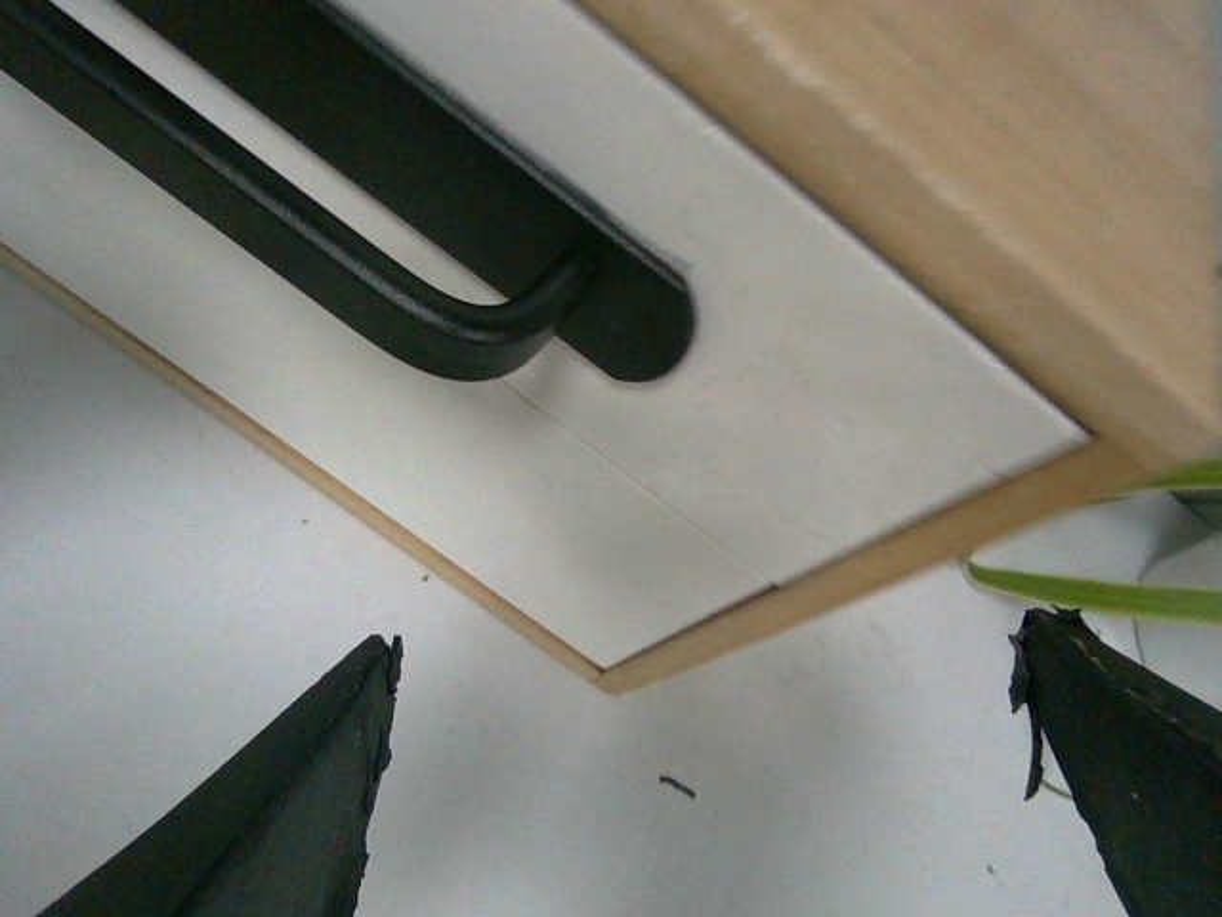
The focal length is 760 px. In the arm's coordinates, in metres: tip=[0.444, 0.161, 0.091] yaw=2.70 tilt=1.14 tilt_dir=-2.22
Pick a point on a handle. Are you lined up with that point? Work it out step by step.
Handle: pixel (354, 274)
Going straight down, the gripper lands at: (394, 809)
Error right in the image: about -0.049 m
Error up in the image: about 0.048 m
Image right, in the arm's axes = (cos(yaw), sin(yaw)) = (cos(2.70), sin(2.70)) = (-0.904, 0.427)
Image up, in the arm's axes = (-sin(yaw), cos(yaw)) = (-0.427, -0.904)
Move = error right * image right + error up * image up = -0.049 * (-0.904, 0.427) + 0.048 * (-0.427, -0.904) = (0.024, -0.064) m
Target = tip + move = (0.444, 0.161) + (0.024, -0.064) = (0.468, 0.097) m
Distance to move = sqrt(0.024^2 + (-0.064)^2) = 0.068 m
Lined up (within 0.02 m)? 0.068 >= 0.02, so no
